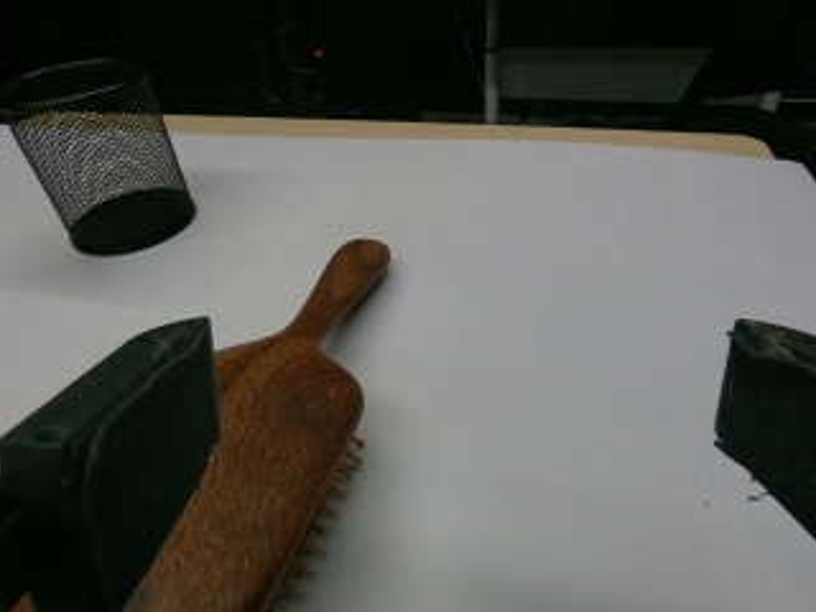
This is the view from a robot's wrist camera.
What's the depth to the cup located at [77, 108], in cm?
29.7
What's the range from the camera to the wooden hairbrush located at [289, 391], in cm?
19.1
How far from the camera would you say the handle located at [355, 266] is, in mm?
279
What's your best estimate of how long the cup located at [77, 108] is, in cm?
12.6
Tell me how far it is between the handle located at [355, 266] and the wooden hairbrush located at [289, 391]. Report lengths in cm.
10.1
